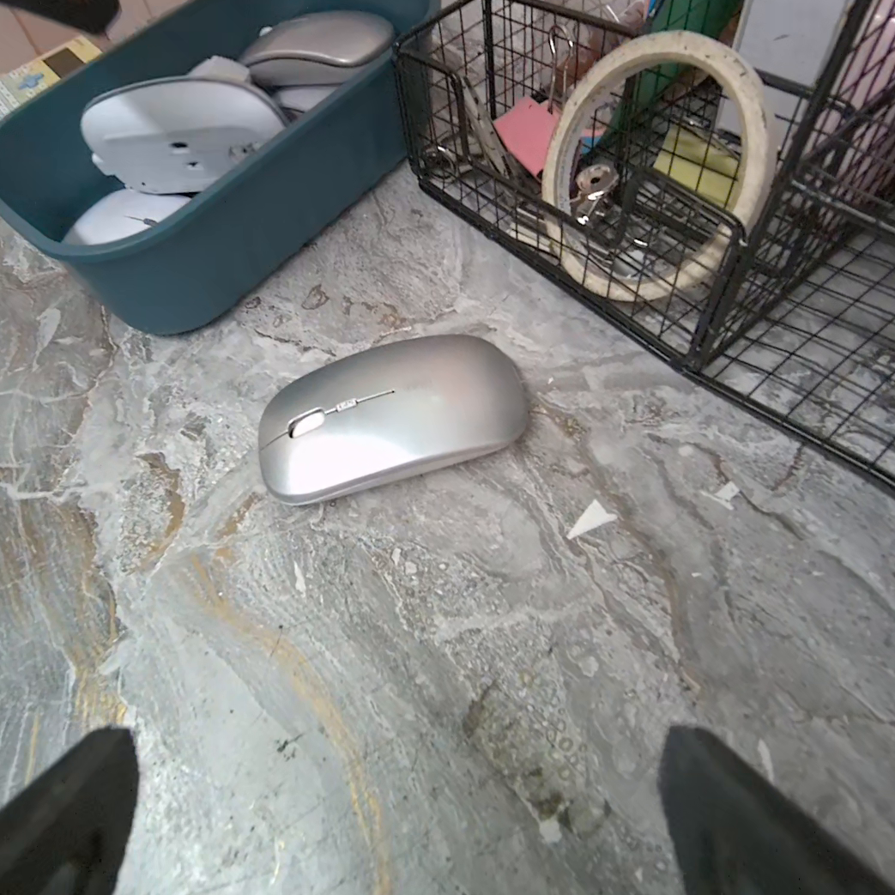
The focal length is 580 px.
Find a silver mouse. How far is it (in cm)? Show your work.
Pixel: (421, 402)
Edges: (260, 448), (519, 376)
Apparent span = √((519 − 260)² + (448 − 376)²) = 269 px
Actual span ≈ 11.0 cm
Depth = focal length × actual span ÷ apparent span = 580 × 11.0 ÷ 269 = 23.7 cm
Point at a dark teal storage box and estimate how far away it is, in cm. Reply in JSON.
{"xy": [170, 277], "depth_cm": 26.4}
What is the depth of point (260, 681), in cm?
20.6
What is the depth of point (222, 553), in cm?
23.4
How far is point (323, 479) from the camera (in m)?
0.224
